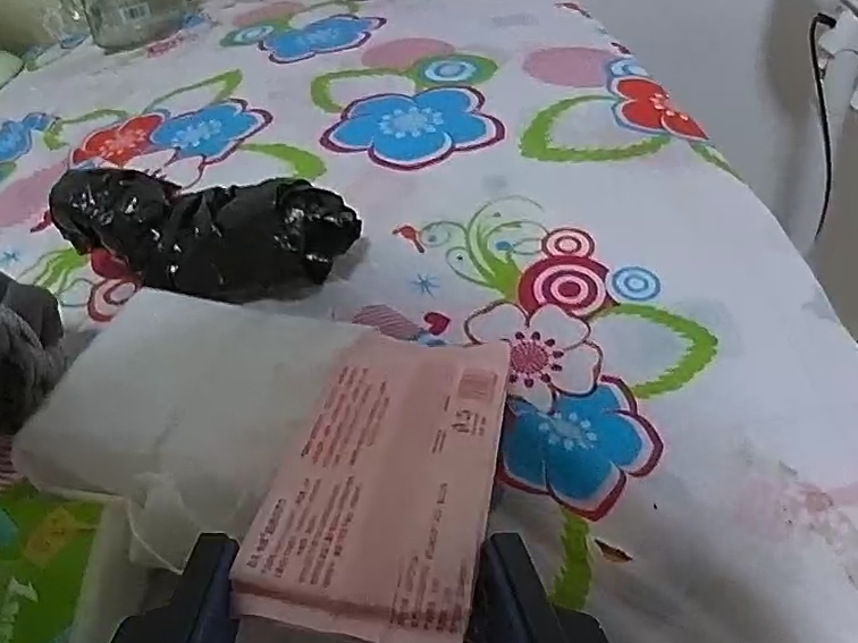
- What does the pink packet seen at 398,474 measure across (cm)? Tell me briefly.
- In reality, the pink packet seen at 398,474 is 4.0cm wide.
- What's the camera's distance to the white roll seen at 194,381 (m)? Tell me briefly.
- From where the picture was taken, the white roll seen at 194,381 is about 0.170m away.
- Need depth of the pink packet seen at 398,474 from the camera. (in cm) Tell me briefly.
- In camera coordinates, the pink packet seen at 398,474 has a depth of 12.9cm.
